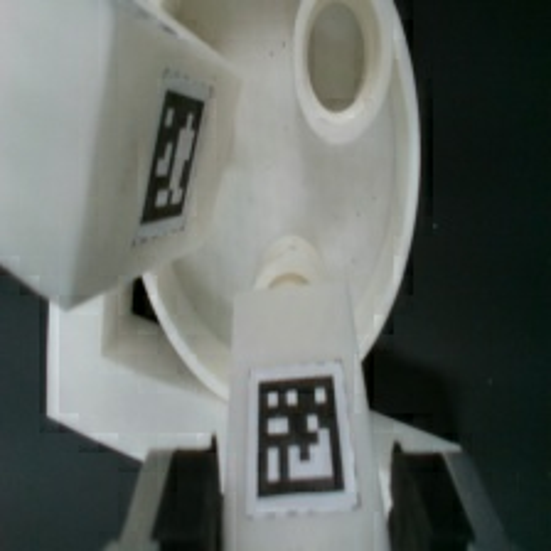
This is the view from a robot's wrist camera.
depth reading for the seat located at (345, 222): 15.6 cm
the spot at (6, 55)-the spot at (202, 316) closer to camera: The spot at (6, 55)
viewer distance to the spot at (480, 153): 16.0 cm
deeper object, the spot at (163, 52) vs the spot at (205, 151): The spot at (205, 151)
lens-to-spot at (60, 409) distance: 15.0 cm
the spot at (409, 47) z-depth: 15.6 cm
